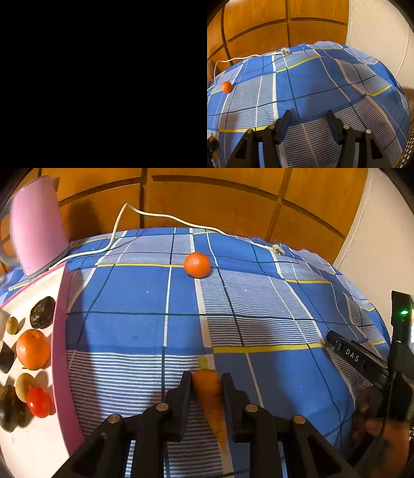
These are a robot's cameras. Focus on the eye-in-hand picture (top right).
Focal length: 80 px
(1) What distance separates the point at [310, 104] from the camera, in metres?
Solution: 0.136 m.
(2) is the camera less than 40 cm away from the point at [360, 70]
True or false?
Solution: true
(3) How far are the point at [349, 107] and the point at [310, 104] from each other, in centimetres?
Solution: Just about 7.2 cm.
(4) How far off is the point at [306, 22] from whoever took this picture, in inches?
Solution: I'd estimate 12.0 in.
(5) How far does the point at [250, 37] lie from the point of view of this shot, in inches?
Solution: The camera is 10.1 in from the point at [250, 37].
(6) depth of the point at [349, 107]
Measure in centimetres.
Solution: 12.8 cm, roughly.
